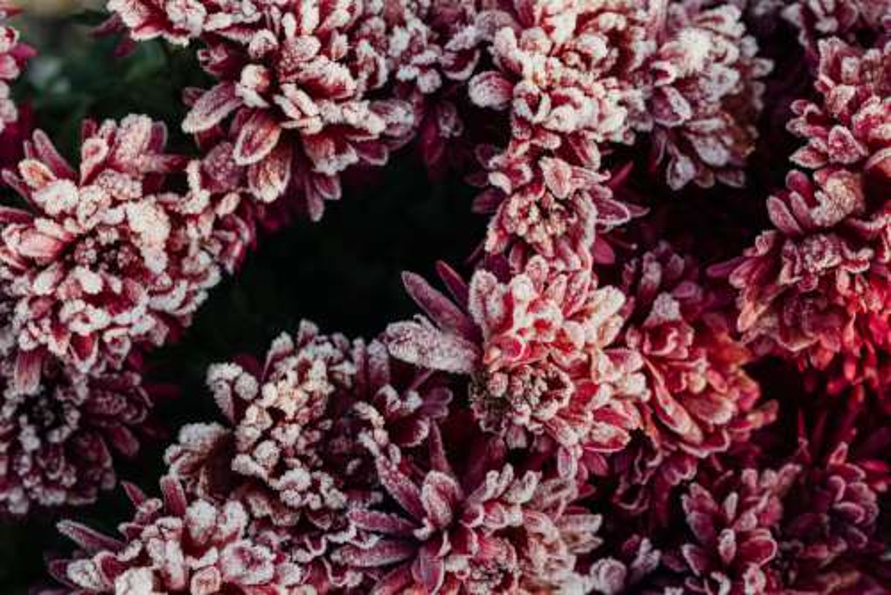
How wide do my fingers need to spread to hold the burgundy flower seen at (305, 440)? 48 millimetres.
